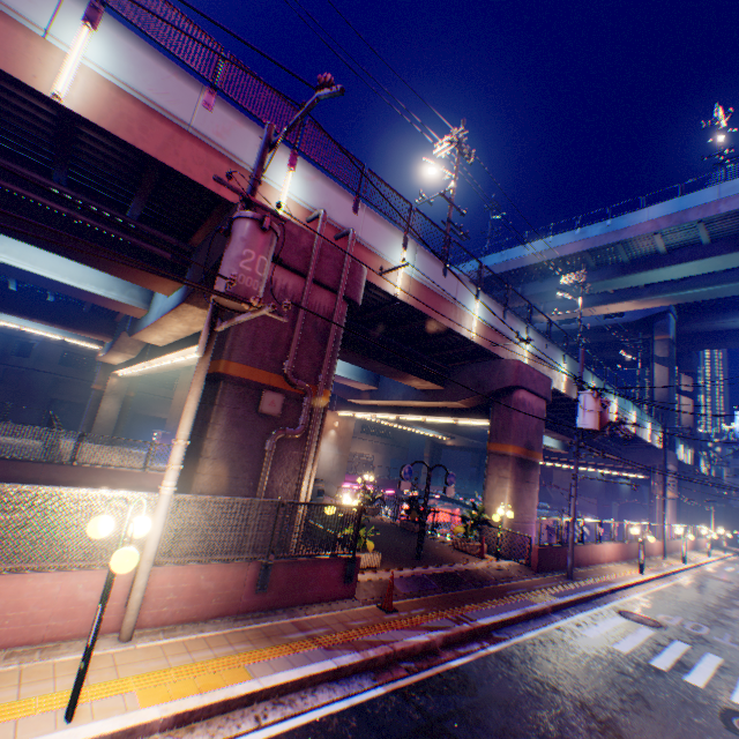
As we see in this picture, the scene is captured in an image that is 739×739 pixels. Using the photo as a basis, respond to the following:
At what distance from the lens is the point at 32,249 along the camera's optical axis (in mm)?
13844

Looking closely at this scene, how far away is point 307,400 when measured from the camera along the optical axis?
32.6 ft

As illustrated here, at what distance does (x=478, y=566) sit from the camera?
13.6 m

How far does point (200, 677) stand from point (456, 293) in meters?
14.8

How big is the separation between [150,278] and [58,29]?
245 inches

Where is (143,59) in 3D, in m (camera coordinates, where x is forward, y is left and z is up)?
(8.60, 5.26, 7.22)

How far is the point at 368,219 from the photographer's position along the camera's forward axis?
1305cm

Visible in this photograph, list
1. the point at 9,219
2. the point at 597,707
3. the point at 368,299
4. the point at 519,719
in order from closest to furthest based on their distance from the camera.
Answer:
the point at 519,719 < the point at 597,707 < the point at 9,219 < the point at 368,299

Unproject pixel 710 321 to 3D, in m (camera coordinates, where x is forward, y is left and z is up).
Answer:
(41.69, -38.50, 5.41)

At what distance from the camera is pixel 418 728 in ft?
17.8

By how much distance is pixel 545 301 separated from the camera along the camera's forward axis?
44.4 m

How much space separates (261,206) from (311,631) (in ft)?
28.1

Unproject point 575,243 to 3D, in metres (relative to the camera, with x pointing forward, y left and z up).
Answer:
(34.19, -19.07, 11.70)

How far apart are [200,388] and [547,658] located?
9562mm

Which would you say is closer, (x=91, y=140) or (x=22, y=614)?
(x=22, y=614)

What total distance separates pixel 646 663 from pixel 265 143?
1502 centimetres

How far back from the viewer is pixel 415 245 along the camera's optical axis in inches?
575

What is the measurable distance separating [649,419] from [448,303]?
32.8 metres

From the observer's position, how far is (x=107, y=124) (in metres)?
8.11

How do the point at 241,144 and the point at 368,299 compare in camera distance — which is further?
the point at 368,299

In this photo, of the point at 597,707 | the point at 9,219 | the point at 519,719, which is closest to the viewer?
the point at 519,719

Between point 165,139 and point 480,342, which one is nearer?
point 165,139

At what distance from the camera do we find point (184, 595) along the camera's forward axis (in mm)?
6664
